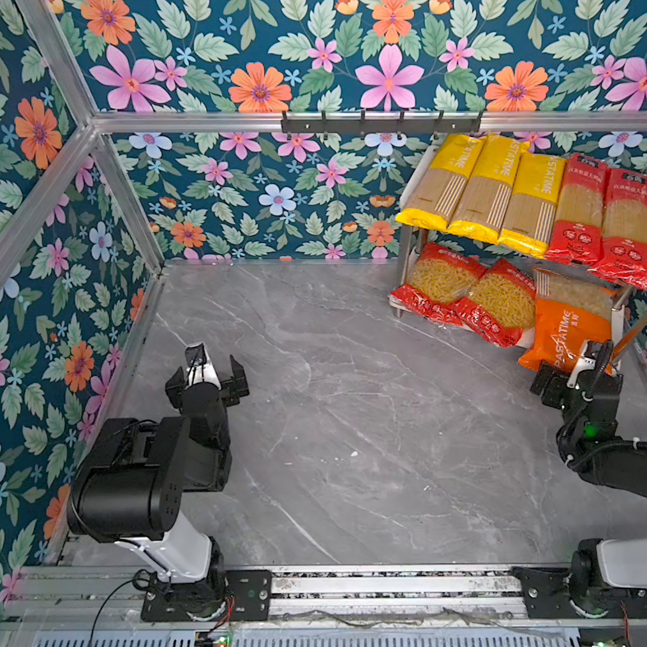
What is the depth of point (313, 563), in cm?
79.4
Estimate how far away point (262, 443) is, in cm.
93.0
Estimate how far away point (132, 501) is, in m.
0.46
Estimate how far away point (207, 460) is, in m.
0.68
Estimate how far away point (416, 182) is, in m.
0.87
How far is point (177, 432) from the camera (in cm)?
52.8
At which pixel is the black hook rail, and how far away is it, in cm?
(361, 126), 94.0 cm
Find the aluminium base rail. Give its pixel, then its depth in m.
(41, 616), 0.744 m
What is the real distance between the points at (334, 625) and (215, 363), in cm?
56.1
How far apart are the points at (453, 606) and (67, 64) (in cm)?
115.5
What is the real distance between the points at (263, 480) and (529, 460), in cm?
51.1
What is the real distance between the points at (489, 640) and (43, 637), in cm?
69.5
